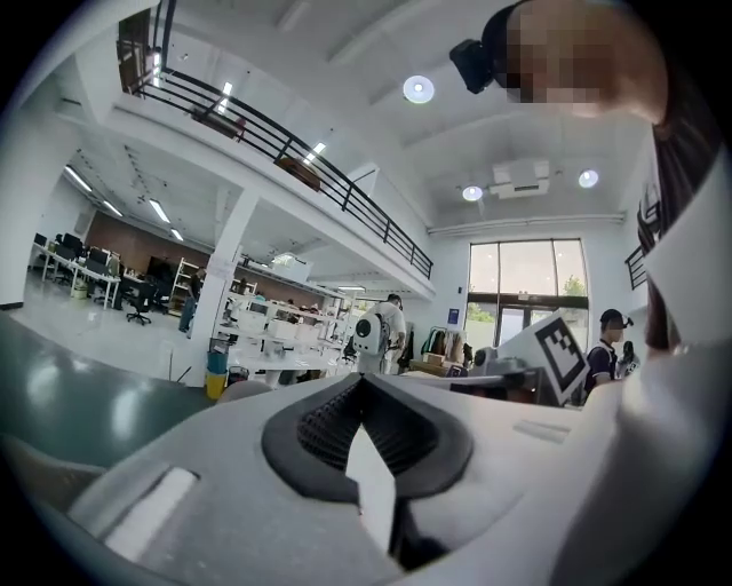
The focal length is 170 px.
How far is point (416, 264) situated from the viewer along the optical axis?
5.166 metres

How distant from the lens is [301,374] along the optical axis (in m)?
2.622

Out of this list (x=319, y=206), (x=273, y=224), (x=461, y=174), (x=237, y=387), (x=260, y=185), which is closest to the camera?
(x=237, y=387)

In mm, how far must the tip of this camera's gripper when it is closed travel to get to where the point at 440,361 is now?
4296

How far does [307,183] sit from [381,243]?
1764 millimetres

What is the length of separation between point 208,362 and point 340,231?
248.5 centimetres

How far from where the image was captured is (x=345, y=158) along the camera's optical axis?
4.350 m

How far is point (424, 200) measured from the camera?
523.1 cm

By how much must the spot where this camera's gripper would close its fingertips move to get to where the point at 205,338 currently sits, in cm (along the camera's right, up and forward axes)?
(-170.4, -45.9, 132.8)

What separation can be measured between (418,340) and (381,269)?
2943 millimetres

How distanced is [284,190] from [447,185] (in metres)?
5.065

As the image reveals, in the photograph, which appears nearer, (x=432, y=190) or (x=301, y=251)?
(x=301, y=251)

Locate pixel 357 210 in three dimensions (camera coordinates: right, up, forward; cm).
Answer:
(-11.8, 159.9, 323.7)

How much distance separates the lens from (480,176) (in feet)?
12.984

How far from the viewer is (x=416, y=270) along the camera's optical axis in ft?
14.633

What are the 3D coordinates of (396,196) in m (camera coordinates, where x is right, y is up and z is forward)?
(0.929, 2.666, 4.478)

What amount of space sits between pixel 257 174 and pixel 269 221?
4.219 feet

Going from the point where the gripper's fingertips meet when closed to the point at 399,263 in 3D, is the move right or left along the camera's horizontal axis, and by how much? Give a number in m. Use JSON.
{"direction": "right", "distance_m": 0.822}

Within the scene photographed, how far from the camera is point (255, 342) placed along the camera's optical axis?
7.168 feet

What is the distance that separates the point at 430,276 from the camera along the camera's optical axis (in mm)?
5723

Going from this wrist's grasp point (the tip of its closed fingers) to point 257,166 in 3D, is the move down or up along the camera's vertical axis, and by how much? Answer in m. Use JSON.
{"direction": "up", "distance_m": 1.569}

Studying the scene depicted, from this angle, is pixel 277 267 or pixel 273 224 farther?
pixel 273 224

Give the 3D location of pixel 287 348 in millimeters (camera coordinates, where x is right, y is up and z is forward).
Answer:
(-1096, -840, 2318)

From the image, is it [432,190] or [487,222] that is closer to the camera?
[487,222]

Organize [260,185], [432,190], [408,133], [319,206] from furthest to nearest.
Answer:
1. [432,190]
2. [408,133]
3. [319,206]
4. [260,185]

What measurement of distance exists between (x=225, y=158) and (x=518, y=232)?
7194 mm

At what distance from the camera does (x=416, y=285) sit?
15.153 feet
